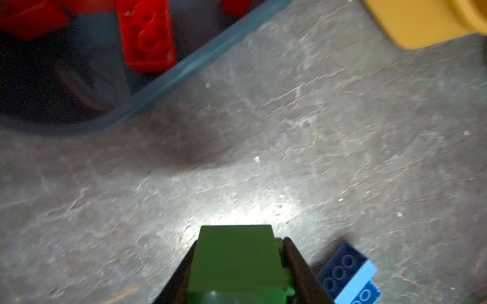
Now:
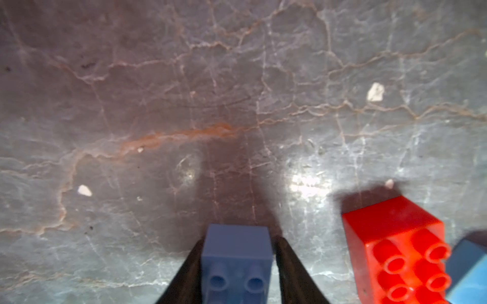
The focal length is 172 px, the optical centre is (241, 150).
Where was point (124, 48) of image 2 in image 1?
[71, 277]
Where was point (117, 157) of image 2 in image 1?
out of view
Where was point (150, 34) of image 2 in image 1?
[83, 267]
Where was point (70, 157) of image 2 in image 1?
out of view
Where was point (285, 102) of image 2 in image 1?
[155, 267]
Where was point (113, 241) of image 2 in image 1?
out of view
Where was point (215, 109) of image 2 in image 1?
[123, 283]
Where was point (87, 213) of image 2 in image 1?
out of view
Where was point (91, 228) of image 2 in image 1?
out of view
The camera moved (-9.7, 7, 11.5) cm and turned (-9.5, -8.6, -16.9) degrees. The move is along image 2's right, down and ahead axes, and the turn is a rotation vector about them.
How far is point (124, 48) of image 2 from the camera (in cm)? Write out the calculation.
Match in image 1: (71, 277)
Lens distortion: small, but non-square pixels can throw off triangulation
Estimated depth ≈ 6.8 cm
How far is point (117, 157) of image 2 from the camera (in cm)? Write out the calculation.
Match in image 1: out of view, so can't triangulate
Estimated depth ≈ 8.1 cm
